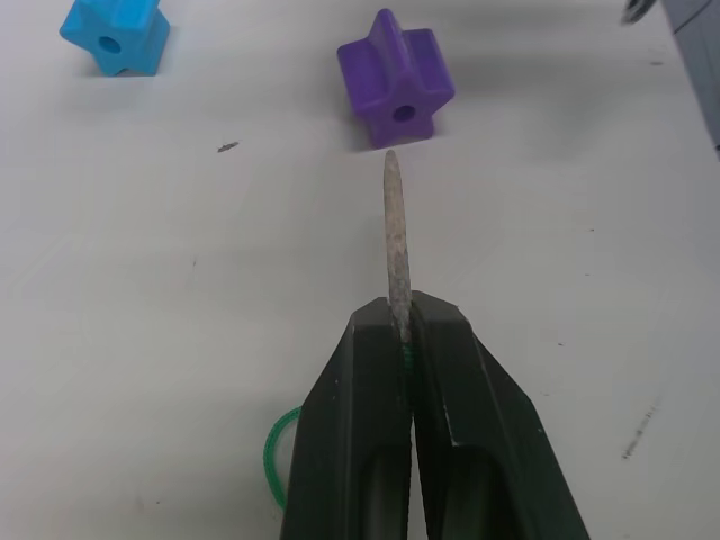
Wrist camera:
Sweeping your eyes across from the left edge, would the blue block at pixel [124, 33] be seen after or before the midpoint?
=> Before.
Does the blue block at pixel [124, 33] sit sideways between the purple block at pixel [398, 81] and the image's right edge?
=> No.
